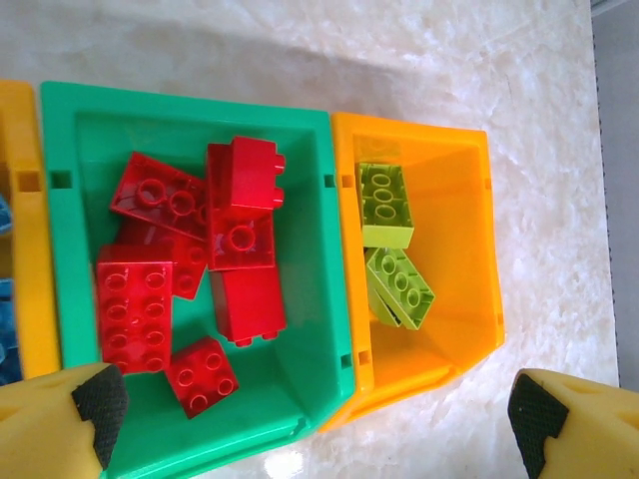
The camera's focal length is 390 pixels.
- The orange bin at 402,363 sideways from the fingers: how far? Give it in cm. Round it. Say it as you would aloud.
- Six centimetres right
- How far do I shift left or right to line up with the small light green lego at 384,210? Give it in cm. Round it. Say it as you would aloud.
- Four centimetres right
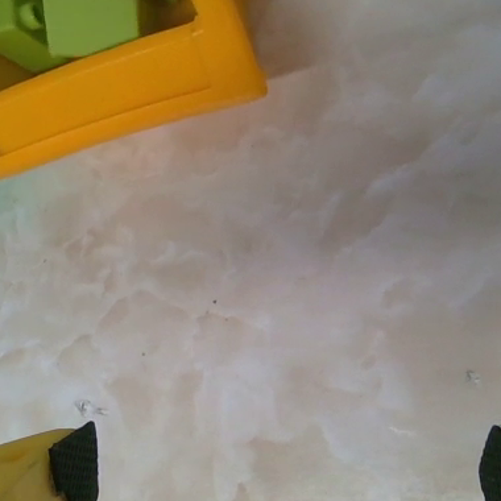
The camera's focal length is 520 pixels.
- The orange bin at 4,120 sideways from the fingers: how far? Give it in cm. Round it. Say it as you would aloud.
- Ten centimetres left
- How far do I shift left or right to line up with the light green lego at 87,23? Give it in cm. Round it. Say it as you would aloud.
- Seven centimetres left
